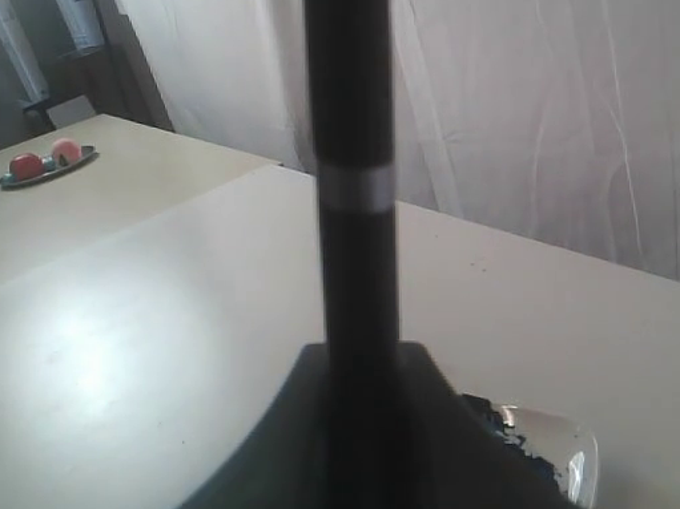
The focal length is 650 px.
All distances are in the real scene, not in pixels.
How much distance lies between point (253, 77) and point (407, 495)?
1.553m

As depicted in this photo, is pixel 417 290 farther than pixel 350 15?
Yes

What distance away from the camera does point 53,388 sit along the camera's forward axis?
2.509 feet

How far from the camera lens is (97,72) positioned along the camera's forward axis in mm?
3129

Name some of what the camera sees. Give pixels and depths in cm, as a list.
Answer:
- brush (350, 129): 7.9 cm

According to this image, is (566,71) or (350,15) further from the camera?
(566,71)

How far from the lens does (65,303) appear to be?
0.974 meters

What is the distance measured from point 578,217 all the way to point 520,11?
270 mm

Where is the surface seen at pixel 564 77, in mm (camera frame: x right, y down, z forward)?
(268, -211, 769)

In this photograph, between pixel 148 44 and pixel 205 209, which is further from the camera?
pixel 148 44

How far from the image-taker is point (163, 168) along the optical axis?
1556 mm

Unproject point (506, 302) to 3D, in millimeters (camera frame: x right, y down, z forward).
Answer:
(173, 50, 685)

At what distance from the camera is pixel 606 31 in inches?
27.54

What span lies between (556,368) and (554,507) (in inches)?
21.15

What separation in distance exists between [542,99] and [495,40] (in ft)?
0.332

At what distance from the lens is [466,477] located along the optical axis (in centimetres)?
7.5

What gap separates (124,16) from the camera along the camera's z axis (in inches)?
96.35

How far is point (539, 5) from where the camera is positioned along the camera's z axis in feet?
2.487
